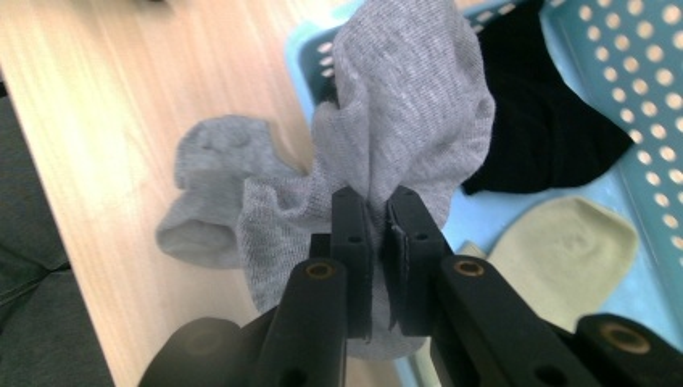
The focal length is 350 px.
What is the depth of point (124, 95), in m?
0.259
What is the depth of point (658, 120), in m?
0.217
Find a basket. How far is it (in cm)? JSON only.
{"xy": [612, 37], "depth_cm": 22.6}
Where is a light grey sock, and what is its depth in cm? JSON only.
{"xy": [226, 153], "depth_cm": 25.0}
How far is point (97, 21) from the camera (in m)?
0.262
